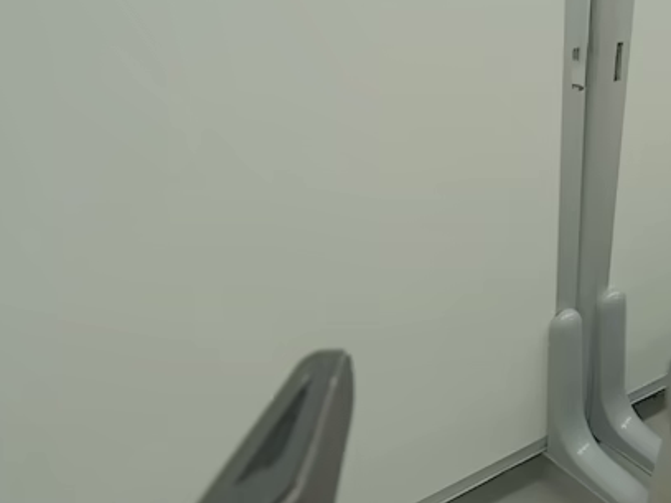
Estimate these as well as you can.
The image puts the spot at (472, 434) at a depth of 0.816 m.
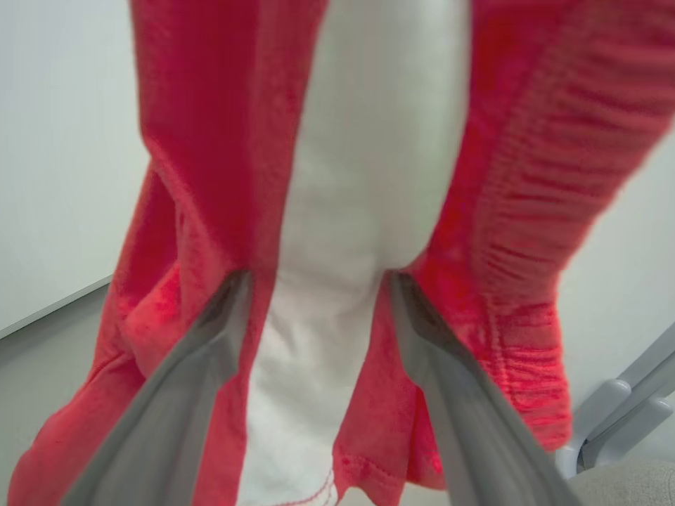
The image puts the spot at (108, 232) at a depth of 0.627 m.
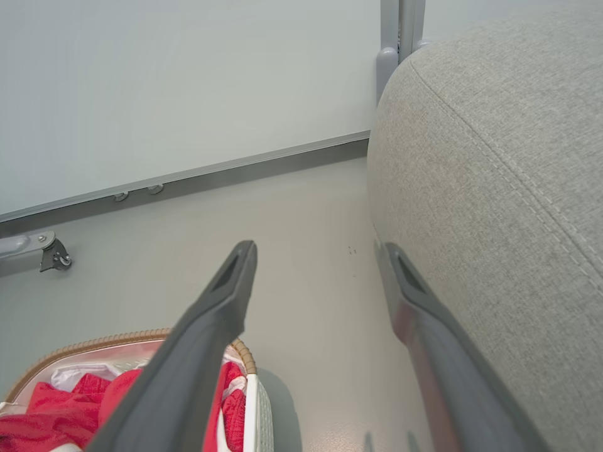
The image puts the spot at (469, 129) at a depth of 0.216 m.
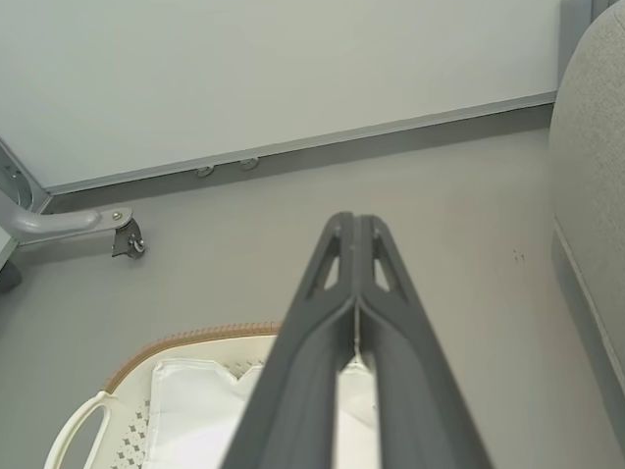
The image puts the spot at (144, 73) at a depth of 0.768 m.
